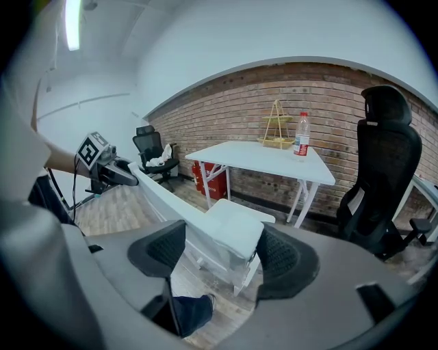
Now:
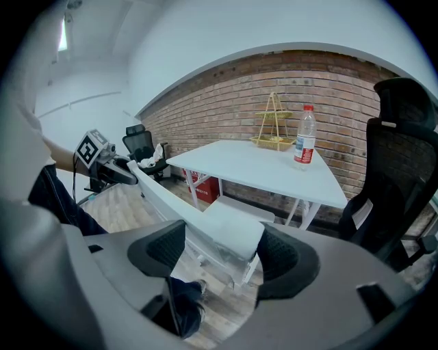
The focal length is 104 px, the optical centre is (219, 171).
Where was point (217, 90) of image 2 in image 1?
[226, 96]
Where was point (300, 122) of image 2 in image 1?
[298, 124]
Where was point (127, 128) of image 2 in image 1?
[137, 129]
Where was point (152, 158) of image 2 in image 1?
[161, 157]
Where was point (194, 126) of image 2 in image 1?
[204, 128]
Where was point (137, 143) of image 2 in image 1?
[146, 143]
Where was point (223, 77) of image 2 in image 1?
[232, 85]
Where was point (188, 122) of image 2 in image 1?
[198, 124]
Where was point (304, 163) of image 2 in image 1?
[301, 156]
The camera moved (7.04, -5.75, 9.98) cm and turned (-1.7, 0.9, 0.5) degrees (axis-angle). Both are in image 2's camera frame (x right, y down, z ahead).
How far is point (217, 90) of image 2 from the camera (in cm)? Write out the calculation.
Same point in image 1: (226, 96)
Lens distortion: too large to triangulate
Depth ≈ 80.6 cm
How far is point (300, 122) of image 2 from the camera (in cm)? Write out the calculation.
Same point in image 1: (298, 124)
Lens distortion: too large to triangulate
Depth ≈ 27.8 cm
